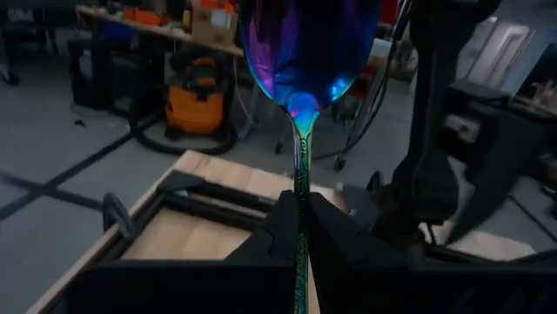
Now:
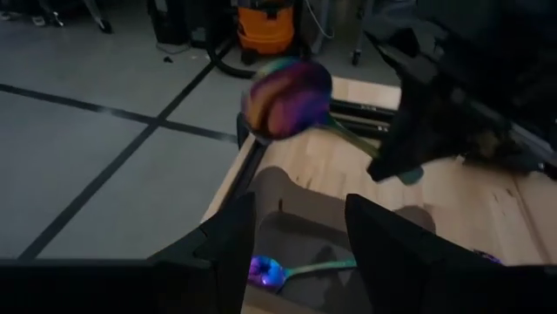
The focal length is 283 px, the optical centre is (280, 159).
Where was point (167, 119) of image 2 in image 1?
[58, 187]
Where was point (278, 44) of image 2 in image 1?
[205, 125]
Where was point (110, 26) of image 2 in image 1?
[19, 79]
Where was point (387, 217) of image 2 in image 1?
on the gripper
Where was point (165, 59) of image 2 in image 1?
[77, 122]
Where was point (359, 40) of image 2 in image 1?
[284, 131]
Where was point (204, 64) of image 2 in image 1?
[122, 134]
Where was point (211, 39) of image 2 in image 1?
[135, 110]
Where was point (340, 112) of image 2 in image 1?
[235, 202]
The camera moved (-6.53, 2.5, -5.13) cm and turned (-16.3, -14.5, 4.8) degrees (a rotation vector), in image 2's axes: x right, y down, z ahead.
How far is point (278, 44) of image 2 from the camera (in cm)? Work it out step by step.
Match in image 1: (205, 125)
Lens distortion: small
Without the rotation = (205, 125) rotated by (16.3, 14.5, -4.8) degrees = (270, 44)
Disparity in x = 270 - 278 = -8 px, too small to triangulate
Estimated depth ~ 233.9 cm
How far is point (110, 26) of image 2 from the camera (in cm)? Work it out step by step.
Match in image 1: (19, 79)
Lens distortion: small
Without the rotation = (19, 79) rotated by (16.3, 14.5, -4.8) degrees = (102, 25)
Disparity in x = 102 - 110 = -8 px, too small to triangulate
Estimated depth ~ 287.0 cm
